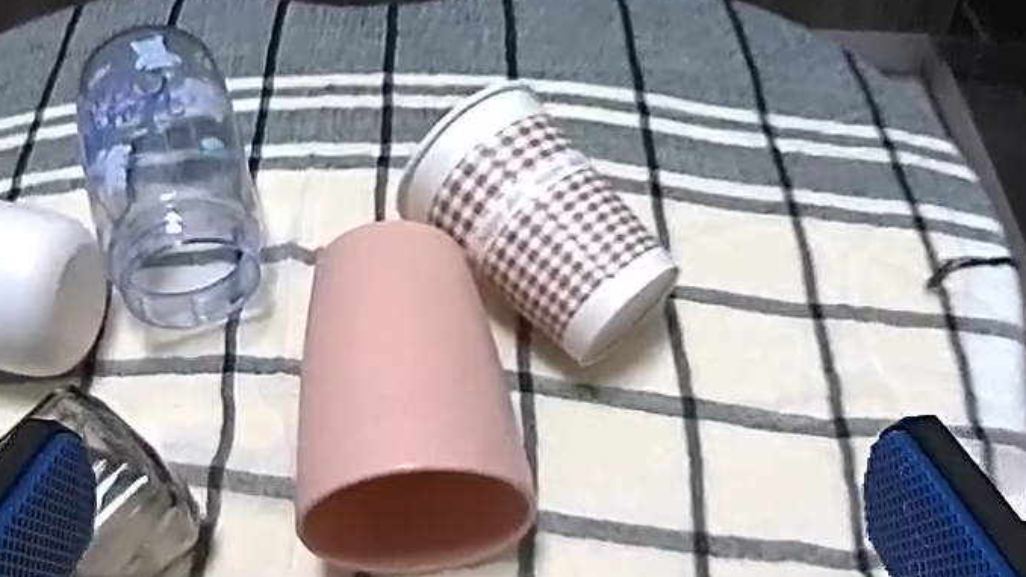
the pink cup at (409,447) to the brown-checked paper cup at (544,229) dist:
0.100 m.
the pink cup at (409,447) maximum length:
0.121 m.
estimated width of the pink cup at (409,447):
0.066 m.
